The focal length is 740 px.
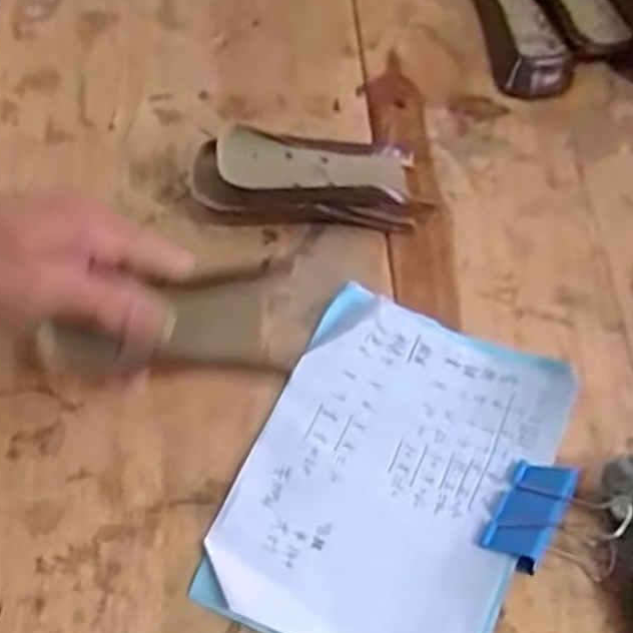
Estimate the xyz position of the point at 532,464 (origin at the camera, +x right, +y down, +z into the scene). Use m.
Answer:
(0.105, 0.075, 0.381)

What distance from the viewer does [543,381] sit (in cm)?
40.8

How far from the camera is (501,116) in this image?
1.692ft

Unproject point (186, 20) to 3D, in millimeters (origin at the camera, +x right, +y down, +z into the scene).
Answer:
(-87, -184, 520)

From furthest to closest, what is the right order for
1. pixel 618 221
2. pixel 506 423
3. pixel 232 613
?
pixel 618 221, pixel 506 423, pixel 232 613

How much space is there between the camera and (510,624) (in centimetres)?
33.8

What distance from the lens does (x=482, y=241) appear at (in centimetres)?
45.4

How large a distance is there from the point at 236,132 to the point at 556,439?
23.5cm

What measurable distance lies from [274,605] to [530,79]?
1.211ft

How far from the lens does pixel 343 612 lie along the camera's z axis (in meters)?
0.320

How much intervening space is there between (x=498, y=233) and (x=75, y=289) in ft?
0.826

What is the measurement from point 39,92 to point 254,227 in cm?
15.9

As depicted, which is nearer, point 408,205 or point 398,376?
point 398,376

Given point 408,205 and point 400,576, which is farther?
point 408,205

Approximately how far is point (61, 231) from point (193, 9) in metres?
0.264

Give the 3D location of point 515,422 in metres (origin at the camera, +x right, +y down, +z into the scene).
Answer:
(0.099, 0.057, 0.397)

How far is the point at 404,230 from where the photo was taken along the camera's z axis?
1.494ft

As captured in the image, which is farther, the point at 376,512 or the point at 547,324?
the point at 547,324

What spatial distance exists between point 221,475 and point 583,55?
36.7cm

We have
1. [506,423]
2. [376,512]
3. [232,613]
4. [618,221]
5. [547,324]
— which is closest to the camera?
[232,613]

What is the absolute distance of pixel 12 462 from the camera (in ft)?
1.123

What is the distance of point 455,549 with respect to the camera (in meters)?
0.350

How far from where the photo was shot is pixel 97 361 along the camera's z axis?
1.090 ft
